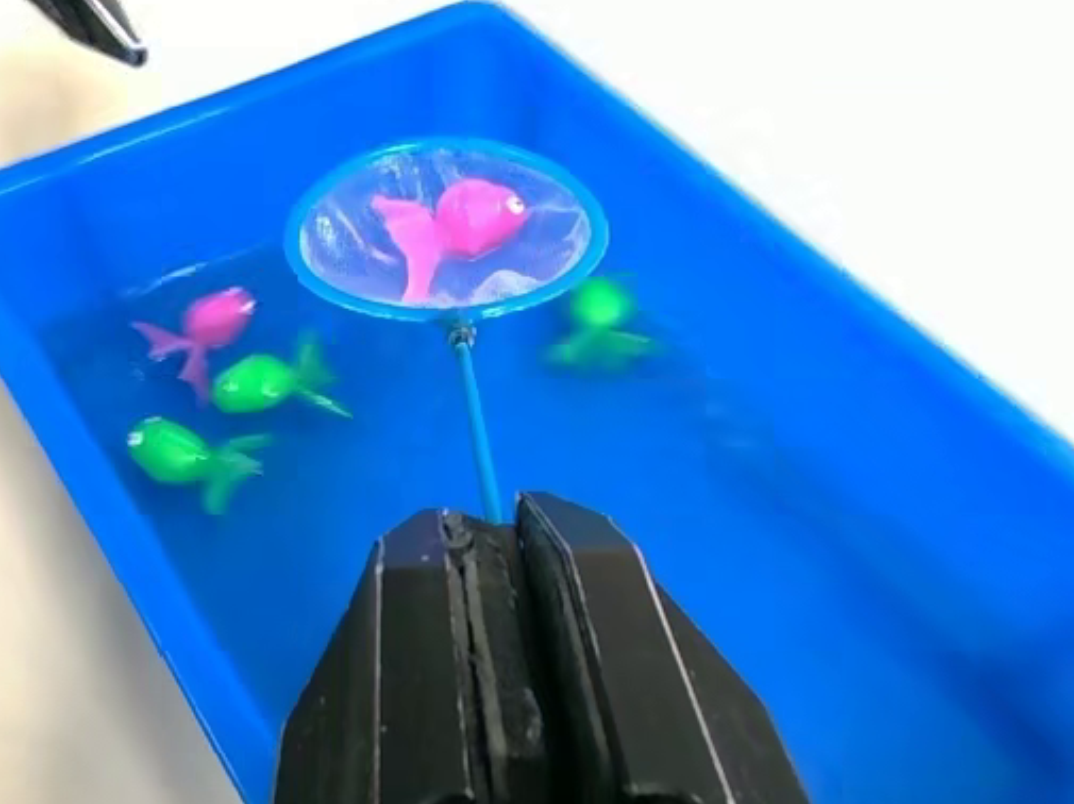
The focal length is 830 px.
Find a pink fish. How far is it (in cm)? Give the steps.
Pixel: (479, 213)
Edges: (399, 248), (524, 206)
Apparent span = sqrt((524 - 399)**2 + (248 - 206)**2) = 132 px
Actual span ~ 3.1 cm
Depth = focal length * actual span / apparent span = 830 * 3.1 / 132 = 19.5 cm
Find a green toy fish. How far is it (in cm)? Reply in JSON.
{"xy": [600, 305], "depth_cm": 26.3}
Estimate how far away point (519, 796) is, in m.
0.061
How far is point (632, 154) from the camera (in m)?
0.247
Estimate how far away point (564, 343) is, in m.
0.264
